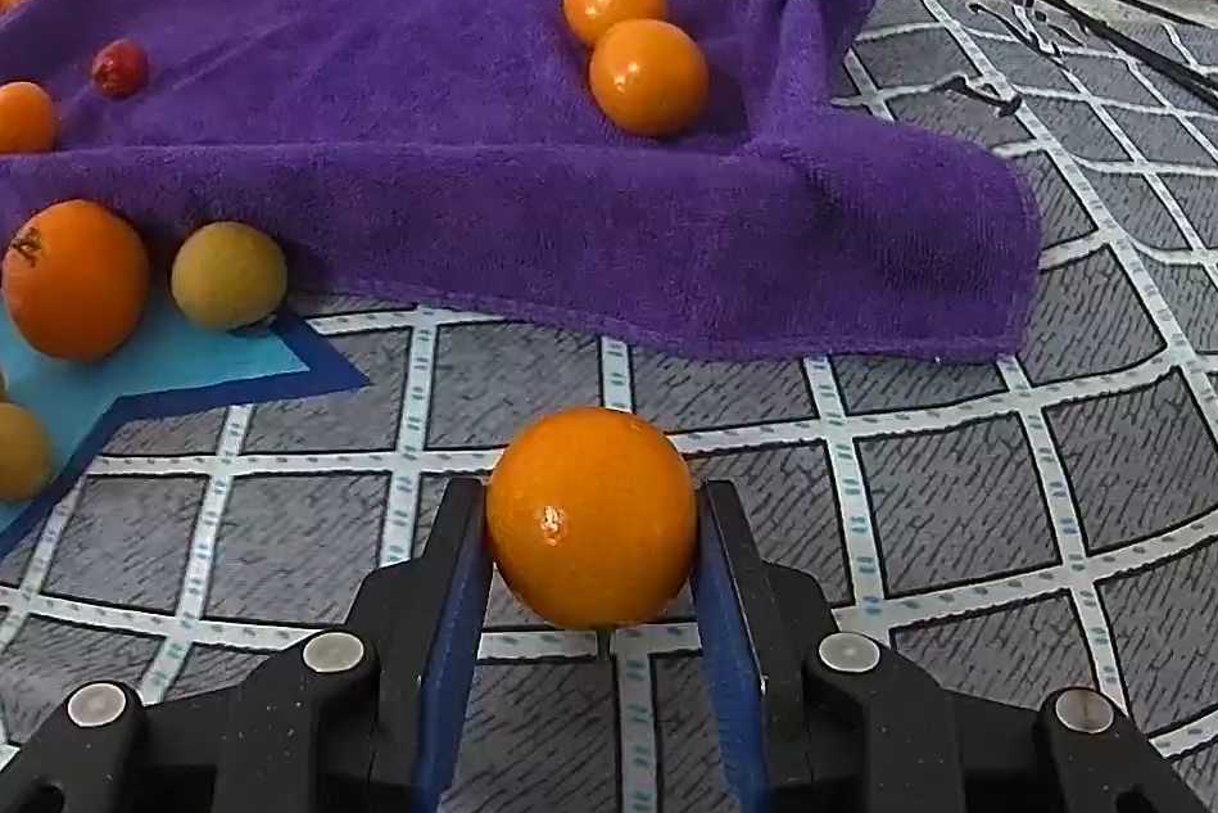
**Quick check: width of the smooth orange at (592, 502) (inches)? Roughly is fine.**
1in.

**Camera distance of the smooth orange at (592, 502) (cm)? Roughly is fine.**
10cm.

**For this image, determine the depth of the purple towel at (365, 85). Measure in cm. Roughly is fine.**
24cm.

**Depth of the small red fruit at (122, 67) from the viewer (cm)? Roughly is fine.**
25cm.

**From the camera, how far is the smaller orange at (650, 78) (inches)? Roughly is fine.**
8in.

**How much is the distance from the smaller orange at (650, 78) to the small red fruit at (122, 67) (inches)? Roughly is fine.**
8in.

